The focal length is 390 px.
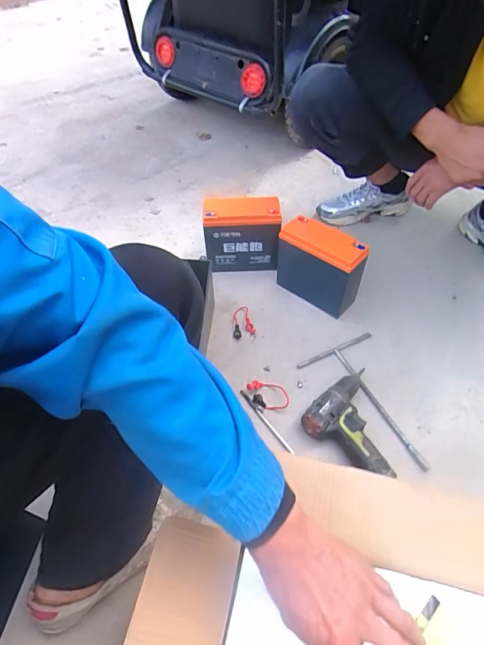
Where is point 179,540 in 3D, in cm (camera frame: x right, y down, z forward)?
(-6.6, 23.2, 41.2)

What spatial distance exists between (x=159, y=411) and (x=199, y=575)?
22.0 cm

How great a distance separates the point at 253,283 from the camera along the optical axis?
100.4cm

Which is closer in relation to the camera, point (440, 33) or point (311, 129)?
point (440, 33)

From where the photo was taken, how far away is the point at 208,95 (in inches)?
55.69

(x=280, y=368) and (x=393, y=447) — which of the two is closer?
(x=393, y=447)

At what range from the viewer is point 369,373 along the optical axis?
2.682ft

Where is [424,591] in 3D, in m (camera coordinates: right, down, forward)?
(0.195, 0.289, 0.415)

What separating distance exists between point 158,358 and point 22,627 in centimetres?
54.2

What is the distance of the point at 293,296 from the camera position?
0.975m

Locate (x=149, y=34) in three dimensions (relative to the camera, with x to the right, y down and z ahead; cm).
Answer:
(-36.6, -113.4, 152.5)

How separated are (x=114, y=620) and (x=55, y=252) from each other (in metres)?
0.578

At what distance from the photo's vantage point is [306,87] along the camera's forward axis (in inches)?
31.63

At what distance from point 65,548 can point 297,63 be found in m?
1.475

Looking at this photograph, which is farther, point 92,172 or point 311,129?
point 92,172

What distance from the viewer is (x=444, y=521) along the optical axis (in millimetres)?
441

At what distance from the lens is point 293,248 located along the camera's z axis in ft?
2.898

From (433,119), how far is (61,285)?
0.785 metres

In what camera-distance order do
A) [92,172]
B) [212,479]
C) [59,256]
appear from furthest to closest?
[92,172], [212,479], [59,256]

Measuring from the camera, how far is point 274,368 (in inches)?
32.74

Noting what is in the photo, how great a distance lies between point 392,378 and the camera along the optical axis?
2.640 feet

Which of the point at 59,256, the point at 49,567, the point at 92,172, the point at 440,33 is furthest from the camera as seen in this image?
the point at 92,172

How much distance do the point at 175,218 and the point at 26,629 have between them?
1.006 meters
